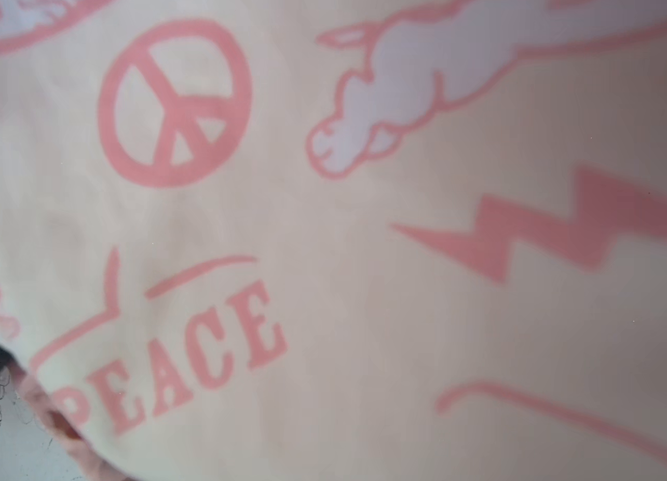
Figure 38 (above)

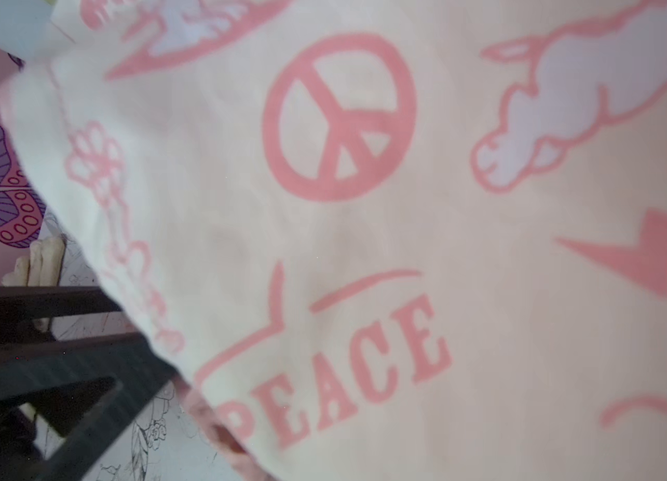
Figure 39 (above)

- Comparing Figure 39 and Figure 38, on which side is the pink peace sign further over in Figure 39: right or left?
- right
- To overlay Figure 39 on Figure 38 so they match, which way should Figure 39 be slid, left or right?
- left
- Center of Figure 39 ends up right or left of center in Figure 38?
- left
